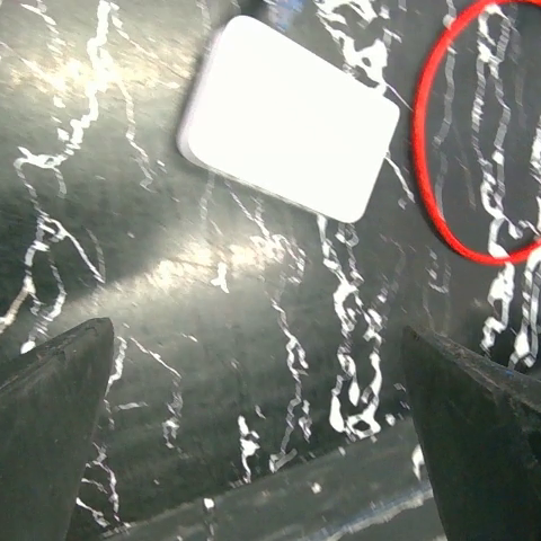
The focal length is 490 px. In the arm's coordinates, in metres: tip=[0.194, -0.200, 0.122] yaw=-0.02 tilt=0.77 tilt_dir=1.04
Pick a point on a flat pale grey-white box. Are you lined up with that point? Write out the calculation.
Flat pale grey-white box: at (290, 118)
Going straight down, the gripper lands at: (161, 265)
Offset right in the image: about 0.060 m
Offset up in the image: about 0.073 m
Image right, in the arm's axes = (cos(yaw), sin(yaw)) = (cos(-0.02), sin(-0.02)) = (1.000, -0.020)
Image up, in the arm's axes = (-sin(yaw), cos(yaw)) = (0.020, 1.000)
Move = offset right * image right + offset up * image up = 0.060 * (1.000, -0.020) + 0.073 * (0.020, 1.000) = (0.061, 0.072) m
Goal = tip + move = (0.194, -0.200) + (0.061, 0.072) = (0.255, -0.128) m
Length of the move = sqrt(0.061^2 + 0.072^2) = 0.094 m
Lined up (within 0.02 m)? 0.094 >= 0.02, so no
